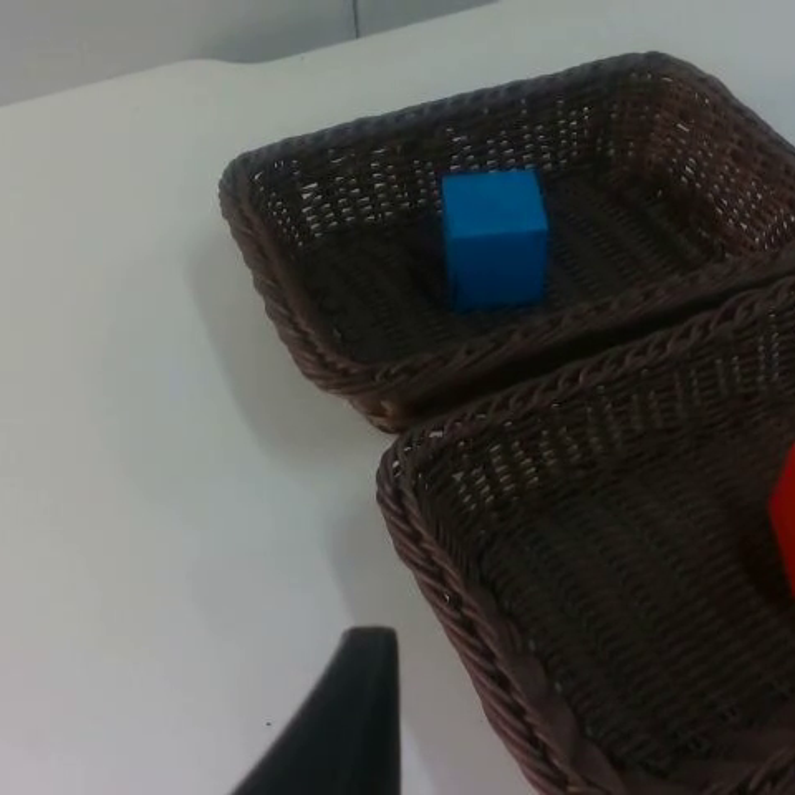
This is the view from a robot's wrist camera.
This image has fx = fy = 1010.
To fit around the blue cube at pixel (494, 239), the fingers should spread 2.0 inches.
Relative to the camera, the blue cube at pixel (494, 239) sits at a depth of 19.9 inches.
